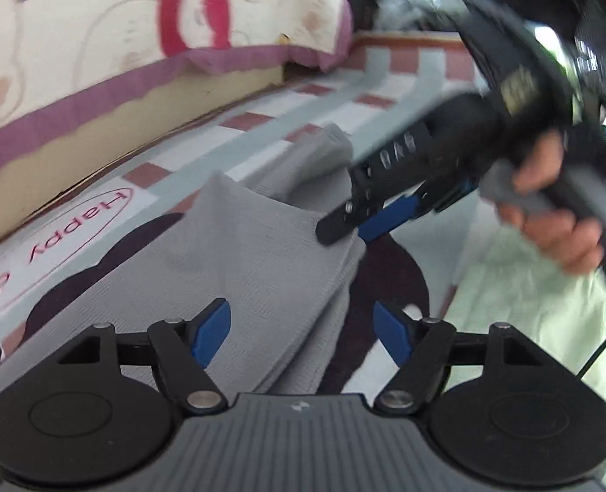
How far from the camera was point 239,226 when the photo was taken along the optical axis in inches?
10.21

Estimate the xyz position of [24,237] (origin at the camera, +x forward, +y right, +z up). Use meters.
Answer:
(0.294, -0.343, 0.008)

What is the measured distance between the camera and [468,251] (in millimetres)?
264

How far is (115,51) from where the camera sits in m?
0.341

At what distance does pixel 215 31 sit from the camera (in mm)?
452

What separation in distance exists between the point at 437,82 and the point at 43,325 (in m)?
0.827

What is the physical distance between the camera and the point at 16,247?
0.280m

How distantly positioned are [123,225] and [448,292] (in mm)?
315

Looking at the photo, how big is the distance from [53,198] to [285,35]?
22.09 inches

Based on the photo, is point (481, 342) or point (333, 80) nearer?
point (481, 342)

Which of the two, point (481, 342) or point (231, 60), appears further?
point (231, 60)

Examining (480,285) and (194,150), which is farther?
(194,150)

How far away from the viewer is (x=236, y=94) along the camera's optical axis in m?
0.591

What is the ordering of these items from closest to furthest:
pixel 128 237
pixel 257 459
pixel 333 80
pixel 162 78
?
1. pixel 257 459
2. pixel 128 237
3. pixel 162 78
4. pixel 333 80

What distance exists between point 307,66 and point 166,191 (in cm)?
52.9

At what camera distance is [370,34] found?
0.646 m

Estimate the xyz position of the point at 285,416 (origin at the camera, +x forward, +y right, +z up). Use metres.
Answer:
(0.058, -0.003, -0.033)

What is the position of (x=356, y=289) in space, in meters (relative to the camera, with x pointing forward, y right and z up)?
(0.237, 0.039, -0.032)

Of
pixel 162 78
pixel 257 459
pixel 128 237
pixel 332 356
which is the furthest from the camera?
pixel 162 78

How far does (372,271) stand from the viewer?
25.0 centimetres

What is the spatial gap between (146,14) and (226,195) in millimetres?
346

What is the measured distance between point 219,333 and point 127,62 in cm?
44.1

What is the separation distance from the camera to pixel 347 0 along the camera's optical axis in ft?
1.954
